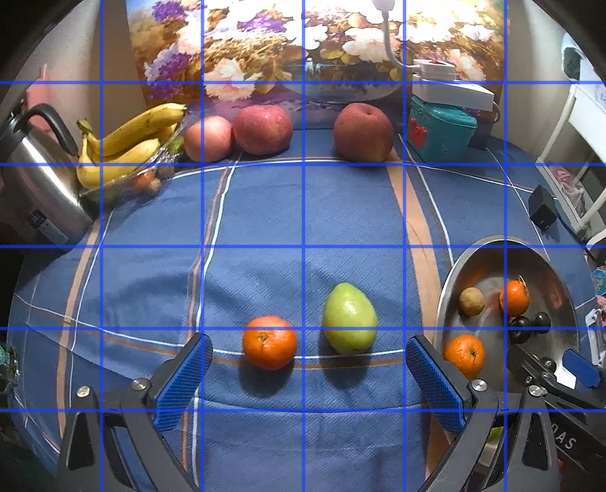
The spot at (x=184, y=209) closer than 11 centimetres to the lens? no
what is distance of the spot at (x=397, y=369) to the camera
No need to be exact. about 16 centimetres
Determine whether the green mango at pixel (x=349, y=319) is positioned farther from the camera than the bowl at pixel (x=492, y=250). no
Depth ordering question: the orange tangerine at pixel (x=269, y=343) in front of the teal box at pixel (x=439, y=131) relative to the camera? yes
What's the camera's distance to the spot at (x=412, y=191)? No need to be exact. about 24 centimetres
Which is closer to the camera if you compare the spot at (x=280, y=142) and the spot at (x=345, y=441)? the spot at (x=345, y=441)
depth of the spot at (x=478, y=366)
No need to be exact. about 13 centimetres
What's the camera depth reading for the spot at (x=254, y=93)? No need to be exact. about 26 centimetres
